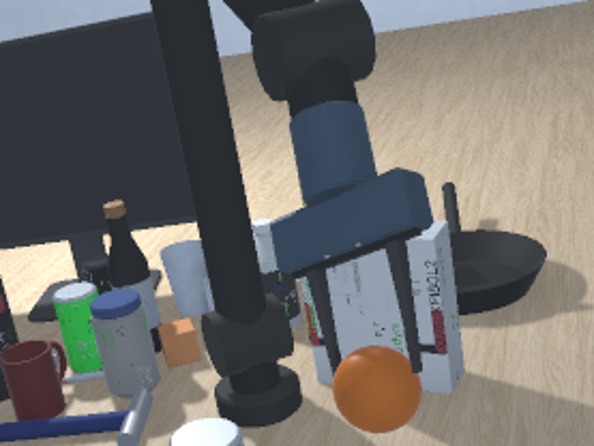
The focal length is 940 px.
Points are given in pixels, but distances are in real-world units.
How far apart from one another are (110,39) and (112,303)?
473mm

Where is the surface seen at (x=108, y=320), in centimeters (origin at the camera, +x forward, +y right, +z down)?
(121.5, -24.9, 12.9)

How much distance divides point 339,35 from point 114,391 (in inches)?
24.51

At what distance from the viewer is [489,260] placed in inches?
59.38

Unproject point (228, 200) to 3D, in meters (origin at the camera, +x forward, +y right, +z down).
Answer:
(1.071, -0.080, -0.025)

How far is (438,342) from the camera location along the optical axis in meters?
1.133

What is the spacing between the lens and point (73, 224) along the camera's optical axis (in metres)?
1.579

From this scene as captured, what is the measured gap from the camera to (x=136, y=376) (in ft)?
4.066

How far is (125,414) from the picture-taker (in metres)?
1.159

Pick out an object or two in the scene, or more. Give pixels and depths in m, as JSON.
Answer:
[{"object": "cup", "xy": [187, 275], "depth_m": 1.454}, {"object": "can", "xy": [78, 326], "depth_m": 1.311}]

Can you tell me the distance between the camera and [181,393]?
1.245 metres

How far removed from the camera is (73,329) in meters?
1.312

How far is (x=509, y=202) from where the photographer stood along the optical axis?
1762 millimetres

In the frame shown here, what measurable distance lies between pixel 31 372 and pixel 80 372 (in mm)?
144
